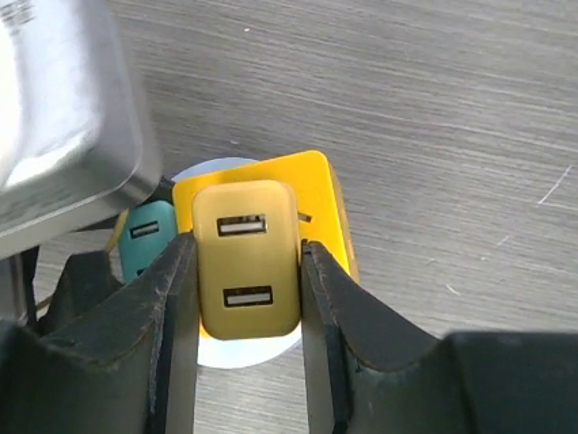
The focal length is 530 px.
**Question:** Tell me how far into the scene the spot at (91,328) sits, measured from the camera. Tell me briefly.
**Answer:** Roughly 0.082 metres.

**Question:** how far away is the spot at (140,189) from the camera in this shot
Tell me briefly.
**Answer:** Maybe 0.093 metres.

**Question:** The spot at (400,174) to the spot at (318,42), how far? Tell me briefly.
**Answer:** Roughly 0.087 metres.

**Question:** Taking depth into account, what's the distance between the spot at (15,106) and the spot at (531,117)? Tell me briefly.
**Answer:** About 0.286 metres.

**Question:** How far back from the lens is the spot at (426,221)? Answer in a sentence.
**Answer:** I'd estimate 0.294 metres.

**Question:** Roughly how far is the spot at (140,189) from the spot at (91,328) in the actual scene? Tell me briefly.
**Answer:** Estimated: 0.025 metres.

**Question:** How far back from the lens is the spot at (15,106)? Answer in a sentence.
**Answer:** It's 0.073 metres away.

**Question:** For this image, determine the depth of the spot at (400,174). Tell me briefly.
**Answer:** Approximately 0.294 metres.

